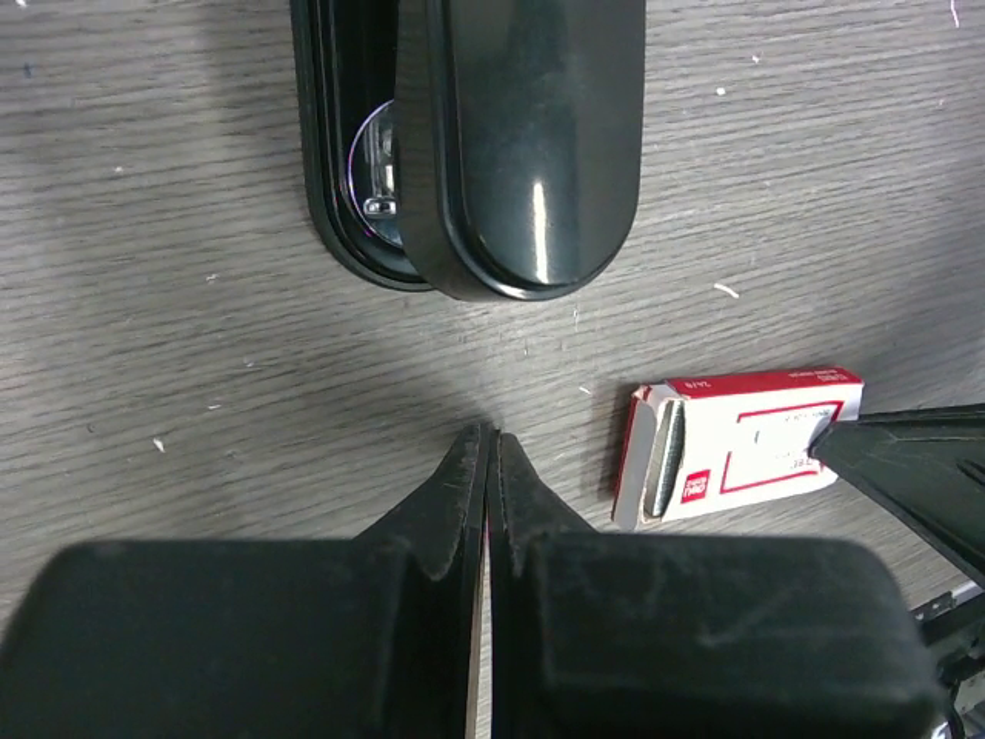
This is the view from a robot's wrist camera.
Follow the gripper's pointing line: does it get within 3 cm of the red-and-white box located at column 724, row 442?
nope
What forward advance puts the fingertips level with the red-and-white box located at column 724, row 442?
Around 0.4 in forward.
